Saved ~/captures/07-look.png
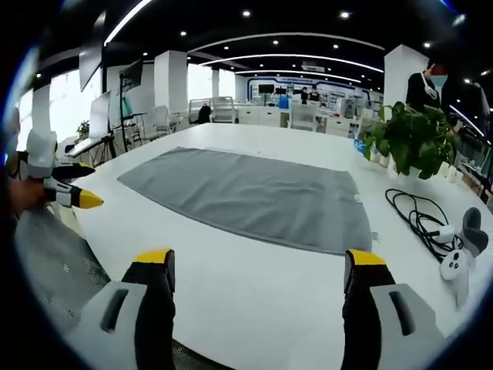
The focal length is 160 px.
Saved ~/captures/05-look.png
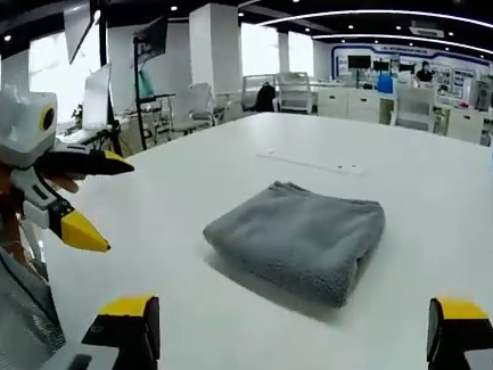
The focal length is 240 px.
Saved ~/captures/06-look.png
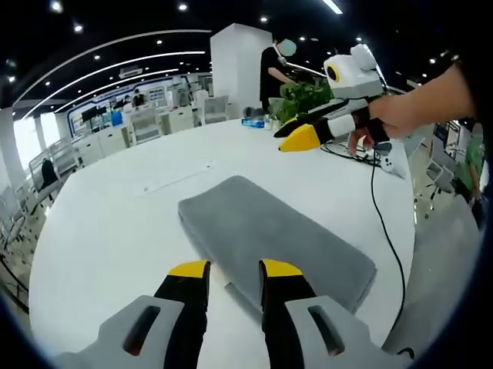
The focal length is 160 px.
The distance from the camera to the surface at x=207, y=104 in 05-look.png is 341.2 cm.
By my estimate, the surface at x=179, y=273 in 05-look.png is 27.9 cm from the camera.
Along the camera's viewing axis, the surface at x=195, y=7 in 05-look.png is 401.5 cm out.
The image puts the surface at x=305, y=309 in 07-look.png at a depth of 14.3 cm.
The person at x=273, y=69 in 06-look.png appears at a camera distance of 127.0 cm.
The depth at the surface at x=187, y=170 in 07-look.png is 46.9 cm.
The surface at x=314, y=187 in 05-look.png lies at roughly 44.0 cm from the camera.
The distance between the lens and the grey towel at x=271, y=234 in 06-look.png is 27.0 cm.
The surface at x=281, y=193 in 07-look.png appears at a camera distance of 36.4 cm.
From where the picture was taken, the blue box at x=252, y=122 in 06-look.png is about 91.7 cm away.
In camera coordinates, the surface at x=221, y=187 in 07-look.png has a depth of 38.2 cm.
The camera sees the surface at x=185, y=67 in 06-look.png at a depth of 499.1 cm.
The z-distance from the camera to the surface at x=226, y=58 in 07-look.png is 483.8 cm.
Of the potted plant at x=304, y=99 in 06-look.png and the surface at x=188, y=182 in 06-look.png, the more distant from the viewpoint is the potted plant at x=304, y=99 in 06-look.png.
